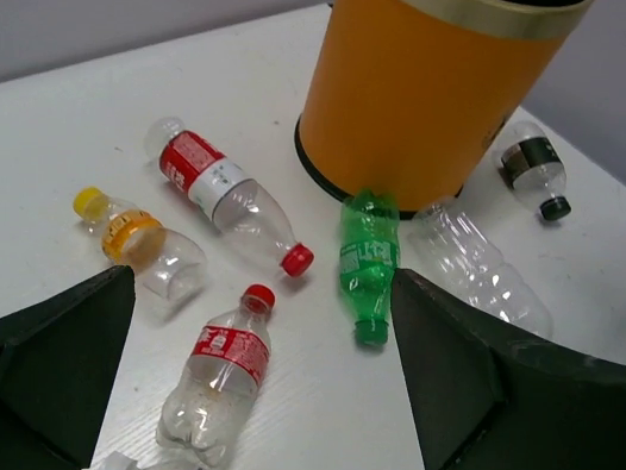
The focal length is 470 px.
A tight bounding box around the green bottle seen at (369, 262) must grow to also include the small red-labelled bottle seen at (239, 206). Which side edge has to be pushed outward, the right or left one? left
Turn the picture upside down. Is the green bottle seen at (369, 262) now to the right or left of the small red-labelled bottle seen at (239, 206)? left
